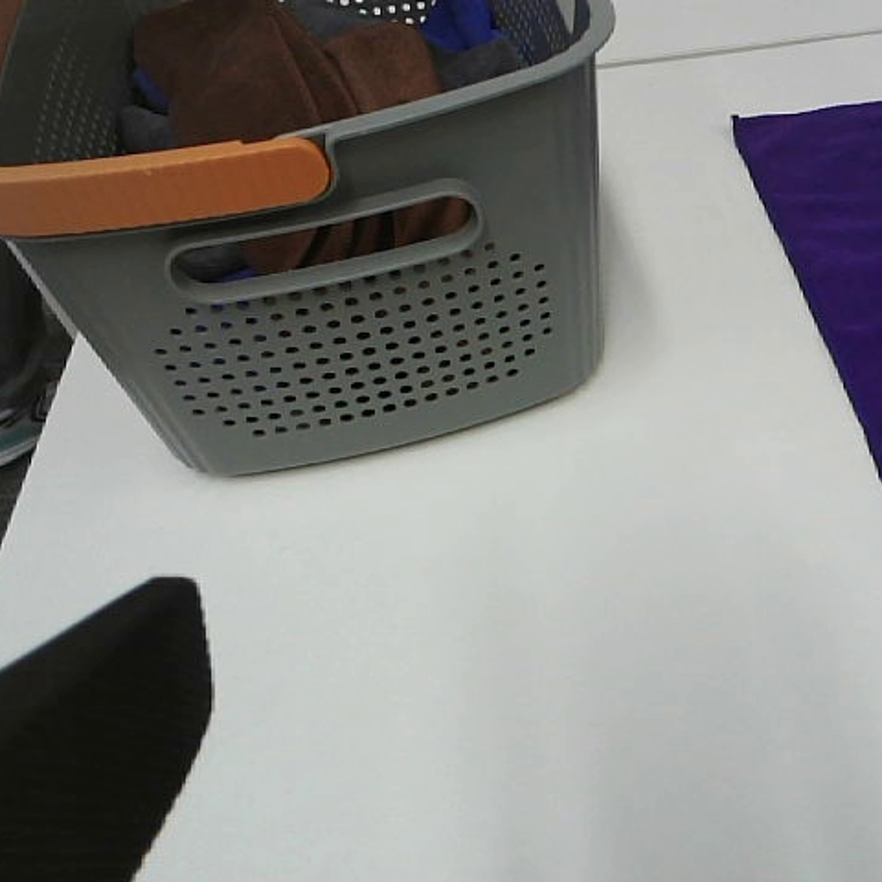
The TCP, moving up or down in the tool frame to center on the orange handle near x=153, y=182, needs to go 32 millimetres up.
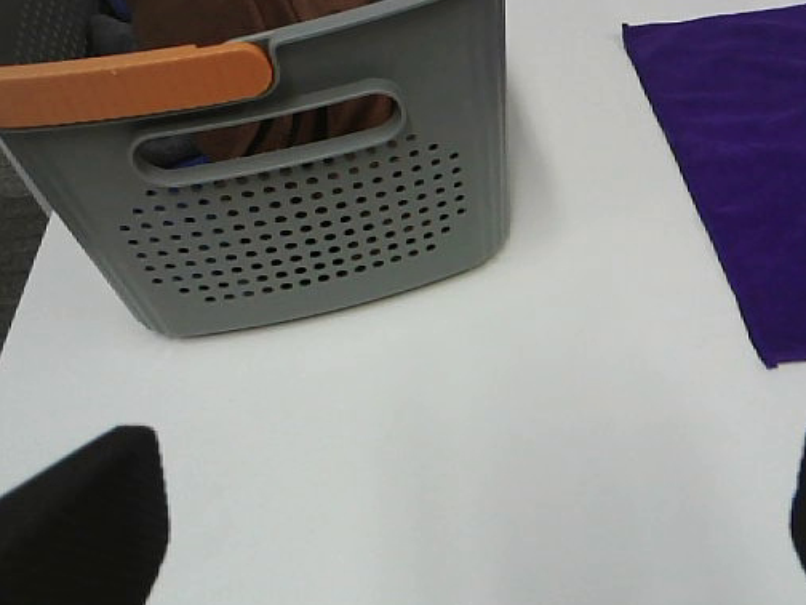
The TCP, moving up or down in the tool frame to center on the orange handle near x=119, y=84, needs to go 31 millimetres up.
